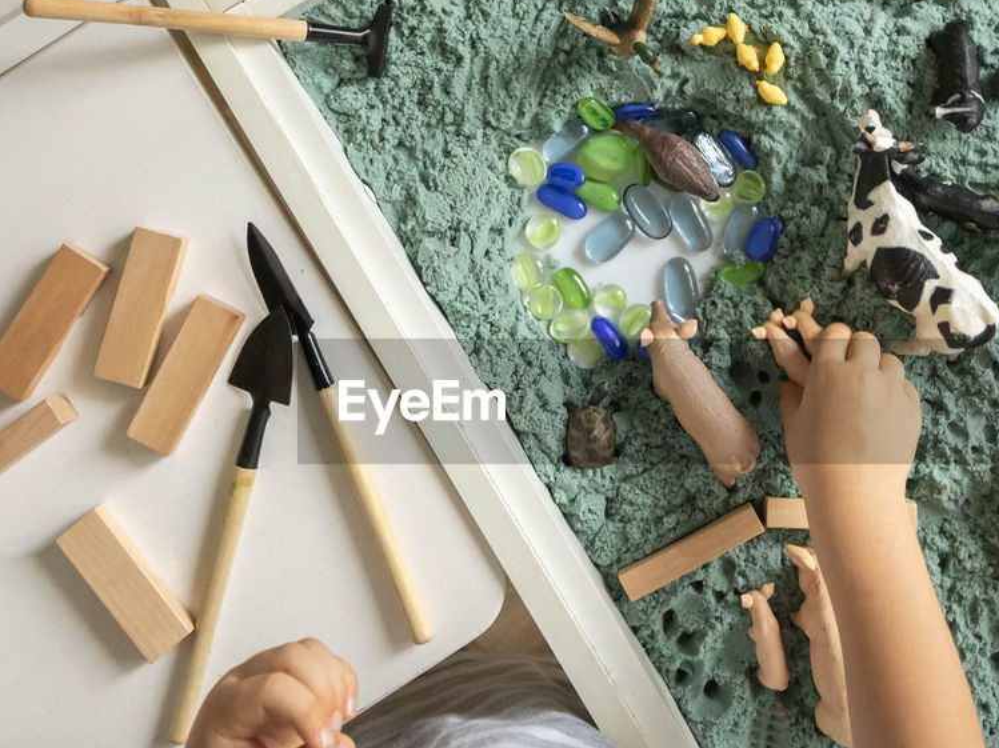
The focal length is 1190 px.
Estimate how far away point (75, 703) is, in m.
0.492
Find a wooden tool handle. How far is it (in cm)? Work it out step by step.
Pixel: (164, 19)
Edge pixels: (22, 4), (308, 28)
Size in pixels = √((308 − 22)² + (28 − 4)²) = 287 px
Real size ≈ 11.7 cm
Depth = focal length × real size ÷ size in pixels = 1190 × 11.7 ÷ 287 = 48.5 cm
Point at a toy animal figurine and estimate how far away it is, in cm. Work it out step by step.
Pixel: (911, 254)
Edge pixels: (859, 122), (960, 351)
Size in pixels = √((960 − 859)² + (351 − 122)²) = 250 px
Real size ≈ 11.6 cm
Depth = focal length × real size ÷ size in pixels = 1190 × 11.6 ÷ 250 = 55.2 cm
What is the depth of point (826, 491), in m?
0.526
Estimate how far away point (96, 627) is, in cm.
49.2
